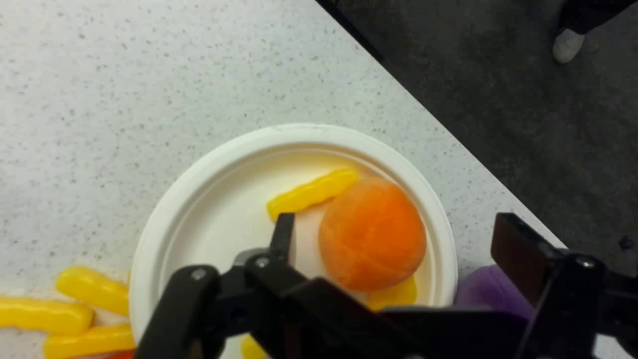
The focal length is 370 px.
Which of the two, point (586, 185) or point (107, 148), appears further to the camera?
point (586, 185)

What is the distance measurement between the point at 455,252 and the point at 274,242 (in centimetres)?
14.4

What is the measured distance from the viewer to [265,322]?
118 mm

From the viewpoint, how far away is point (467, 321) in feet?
0.301

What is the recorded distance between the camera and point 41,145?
0.588 ft

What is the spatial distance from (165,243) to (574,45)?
1.439 m

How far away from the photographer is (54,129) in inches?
7.09

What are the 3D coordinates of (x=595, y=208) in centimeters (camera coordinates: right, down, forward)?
(98.3, 10.1, 130.9)

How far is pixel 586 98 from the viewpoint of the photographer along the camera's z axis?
1274 millimetres

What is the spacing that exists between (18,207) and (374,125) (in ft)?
0.615

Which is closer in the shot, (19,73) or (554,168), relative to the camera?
(19,73)

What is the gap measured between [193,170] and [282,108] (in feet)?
0.192

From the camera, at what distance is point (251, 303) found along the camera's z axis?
11.5 centimetres

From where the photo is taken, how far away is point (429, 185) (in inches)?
8.01

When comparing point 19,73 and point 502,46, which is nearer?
point 19,73

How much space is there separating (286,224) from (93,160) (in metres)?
0.113

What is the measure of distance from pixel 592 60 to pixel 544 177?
44.4 centimetres

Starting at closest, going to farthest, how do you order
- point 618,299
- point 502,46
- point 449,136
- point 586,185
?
point 618,299 < point 449,136 < point 502,46 < point 586,185

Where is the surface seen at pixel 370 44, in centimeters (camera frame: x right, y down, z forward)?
(15.2, -41.3, 110.7)

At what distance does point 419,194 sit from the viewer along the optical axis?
20.0 cm

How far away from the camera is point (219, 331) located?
0.369ft

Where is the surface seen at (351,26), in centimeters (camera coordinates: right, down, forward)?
(9.3, -45.8, 109.0)

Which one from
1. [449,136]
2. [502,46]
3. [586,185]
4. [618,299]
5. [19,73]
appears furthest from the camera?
[586,185]
